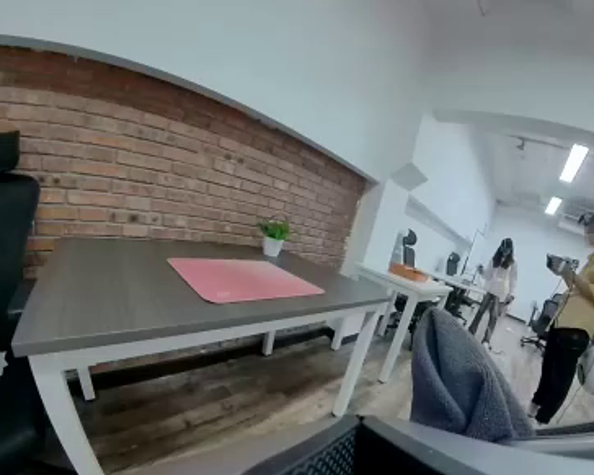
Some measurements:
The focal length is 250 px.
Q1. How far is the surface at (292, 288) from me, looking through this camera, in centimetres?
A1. I'd say 83.7cm.

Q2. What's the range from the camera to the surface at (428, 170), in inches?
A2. 75.6in, roughly.

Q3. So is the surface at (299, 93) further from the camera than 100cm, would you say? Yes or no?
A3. yes

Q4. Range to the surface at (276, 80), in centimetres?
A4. Somewhere near 119.2cm.

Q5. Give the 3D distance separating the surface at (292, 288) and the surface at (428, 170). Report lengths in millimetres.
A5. It comes to 1723mm.

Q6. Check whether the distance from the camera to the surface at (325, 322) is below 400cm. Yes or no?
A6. yes

